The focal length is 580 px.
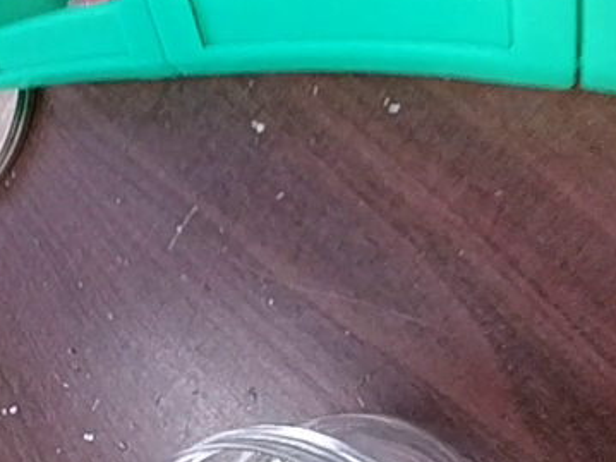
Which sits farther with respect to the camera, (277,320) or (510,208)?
(277,320)

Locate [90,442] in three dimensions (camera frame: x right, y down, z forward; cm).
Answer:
(-8.3, 8.0, 20.0)

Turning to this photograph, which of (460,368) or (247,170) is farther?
(247,170)

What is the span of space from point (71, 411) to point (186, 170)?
0.104 metres

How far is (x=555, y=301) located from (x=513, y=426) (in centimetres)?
3.5

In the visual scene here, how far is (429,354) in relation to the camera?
0.155m

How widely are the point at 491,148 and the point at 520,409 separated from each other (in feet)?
0.238

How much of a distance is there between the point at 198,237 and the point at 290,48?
0.075 metres

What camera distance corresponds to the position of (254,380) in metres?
0.176

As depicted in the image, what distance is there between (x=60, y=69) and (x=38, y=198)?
6.8 centimetres

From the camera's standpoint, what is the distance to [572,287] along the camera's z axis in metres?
0.142

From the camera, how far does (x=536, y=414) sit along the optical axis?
139mm

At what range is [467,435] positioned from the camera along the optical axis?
0.476ft

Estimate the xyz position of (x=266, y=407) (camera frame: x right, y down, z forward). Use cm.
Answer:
(-1.2, 5.4, 17.2)

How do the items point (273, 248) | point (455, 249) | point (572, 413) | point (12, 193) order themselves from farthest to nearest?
point (12, 193), point (273, 248), point (455, 249), point (572, 413)

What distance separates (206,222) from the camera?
197mm

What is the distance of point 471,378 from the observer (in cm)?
14.8

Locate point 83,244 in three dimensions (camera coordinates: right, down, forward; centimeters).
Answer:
(-9.0, 0.5, 22.2)

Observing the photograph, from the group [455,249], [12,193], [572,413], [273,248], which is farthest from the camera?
[12,193]

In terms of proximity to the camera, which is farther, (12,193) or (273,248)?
(12,193)

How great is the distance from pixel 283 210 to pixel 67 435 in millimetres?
124

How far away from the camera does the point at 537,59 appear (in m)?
0.125

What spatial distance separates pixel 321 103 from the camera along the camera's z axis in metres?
0.188
